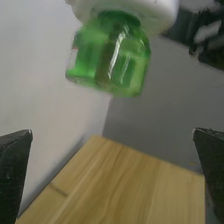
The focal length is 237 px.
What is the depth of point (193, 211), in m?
0.470
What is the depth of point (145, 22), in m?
0.102
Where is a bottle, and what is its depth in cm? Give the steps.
Position in the image: (109, 53)
Opposite edges: (101, 90), (121, 11)
Apparent span = √((121 − 101)² + (90 − 11)²) = 81 px
Real span ≈ 3.4 cm
Depth = focal length × real span ÷ apparent span = 237 × 3.4 ÷ 81 = 9.9 cm
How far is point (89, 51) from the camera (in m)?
0.100
